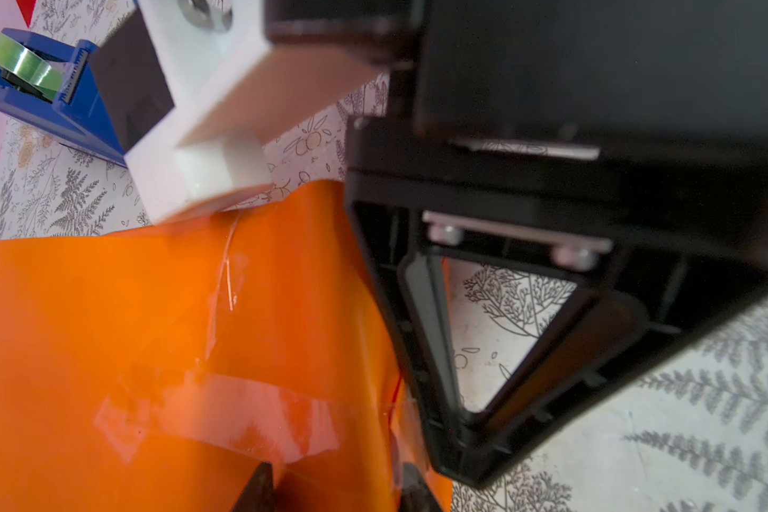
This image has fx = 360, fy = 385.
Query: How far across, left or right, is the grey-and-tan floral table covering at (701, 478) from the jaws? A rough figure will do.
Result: right: 12 cm
